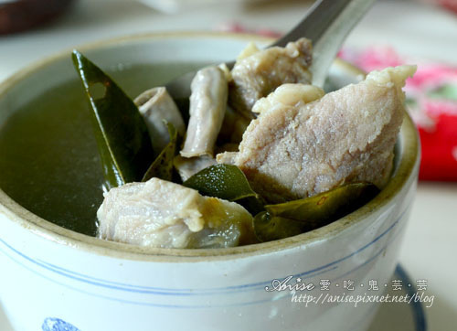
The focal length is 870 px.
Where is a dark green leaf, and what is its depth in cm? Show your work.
Pixel: (114, 125)
Endpoints: (76, 50), (136, 180)
Size in the image = √((136 − 76)² + (180 − 50)²) = 143 px
Physical size ≈ 4.3 cm
Depth = focal length × physical size ÷ size in the image = 870 × 4.3 ÷ 143 = 26.2 cm
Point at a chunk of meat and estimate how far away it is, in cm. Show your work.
Pixel: (325, 139)
Endpoints: (245, 174), (402, 104)
Size in the image = √((402 − 245)² + (174 − 104)²) = 172 px
Physical size ≈ 4.7 cm
Depth = focal length × physical size ÷ size in the image = 870 × 4.7 ÷ 172 = 23.8 cm
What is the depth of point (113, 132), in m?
0.263
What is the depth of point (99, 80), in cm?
26.6
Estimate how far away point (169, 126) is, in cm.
26.3
